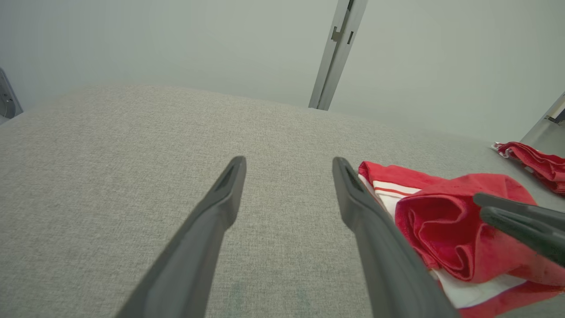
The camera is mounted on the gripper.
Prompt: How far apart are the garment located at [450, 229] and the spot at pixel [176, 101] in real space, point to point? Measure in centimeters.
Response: 40

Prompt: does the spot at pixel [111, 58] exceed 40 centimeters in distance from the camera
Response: yes

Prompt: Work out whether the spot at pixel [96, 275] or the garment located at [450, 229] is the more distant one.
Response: garment located at [450, 229]

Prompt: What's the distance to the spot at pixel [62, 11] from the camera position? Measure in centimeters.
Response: 53

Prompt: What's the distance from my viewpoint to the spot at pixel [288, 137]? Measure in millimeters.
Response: 322

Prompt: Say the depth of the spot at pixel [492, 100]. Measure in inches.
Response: 31

